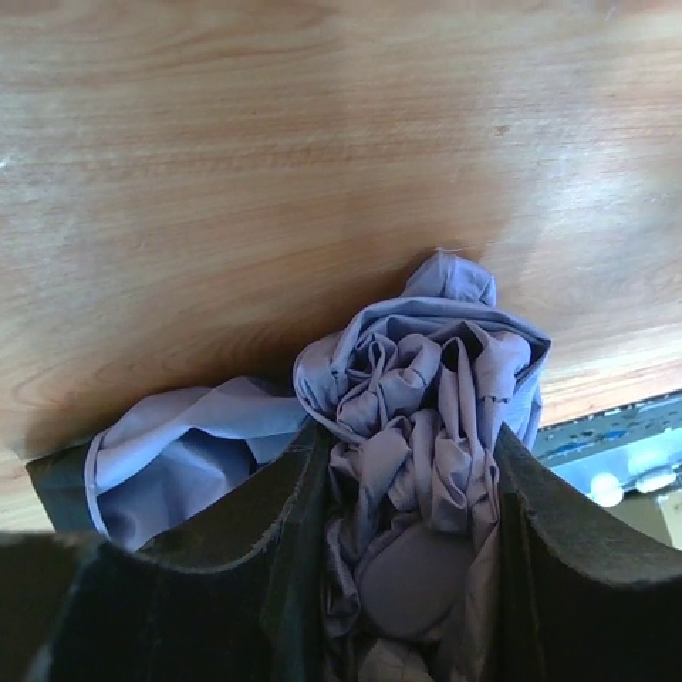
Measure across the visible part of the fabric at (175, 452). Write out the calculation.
Actual size: about 5.3 cm
Endpoints: (88, 511), (272, 388)
Apparent size = sqrt((272 - 88)^2 + (511 - 388)^2) = 221 px
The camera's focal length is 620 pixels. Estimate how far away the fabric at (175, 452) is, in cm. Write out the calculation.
Distance = focal length * actual size / apparent size = 620 * 5.3 / 221 = 14.9 cm
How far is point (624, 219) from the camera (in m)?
0.149
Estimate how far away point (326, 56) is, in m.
0.078
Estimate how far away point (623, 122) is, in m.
0.113
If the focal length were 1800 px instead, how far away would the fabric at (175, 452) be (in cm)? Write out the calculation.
Distance = focal length * actual size / apparent size = 1800 * 5.3 / 221 = 43.2 cm
